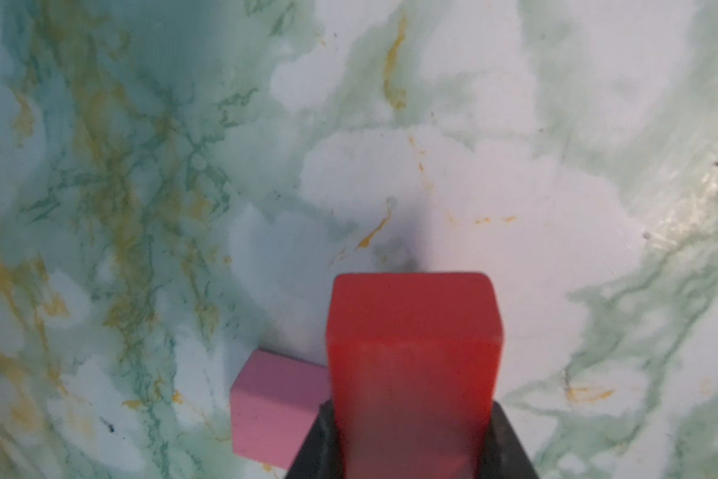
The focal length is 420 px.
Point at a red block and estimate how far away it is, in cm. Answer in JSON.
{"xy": [415, 335], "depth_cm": 7.1}
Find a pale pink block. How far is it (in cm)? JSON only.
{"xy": [283, 386], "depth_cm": 11.7}
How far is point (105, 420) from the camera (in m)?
0.160
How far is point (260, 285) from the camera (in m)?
0.120
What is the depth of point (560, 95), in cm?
8.7
